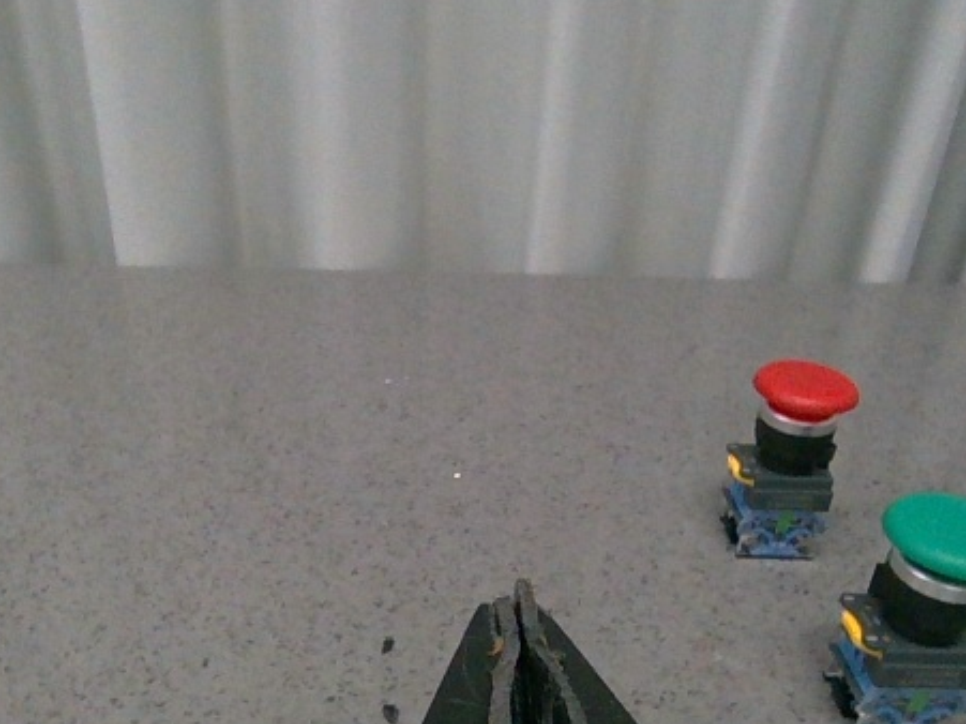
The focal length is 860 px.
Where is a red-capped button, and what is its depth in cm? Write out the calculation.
Location: (806, 393)
Edge pixels: (759, 390), (857, 390)
Size in the image = 857 - 759 = 98 px
Physical size ≈ 3.6 cm
Distance from the camera = focal length × physical size / size in the image = 860 × 3.6 / 98 = 31.6 cm
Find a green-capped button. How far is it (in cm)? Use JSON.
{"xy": [947, 534], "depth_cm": 24.3}
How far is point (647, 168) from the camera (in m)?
0.629
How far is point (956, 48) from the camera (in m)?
0.567
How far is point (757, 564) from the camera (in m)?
0.351
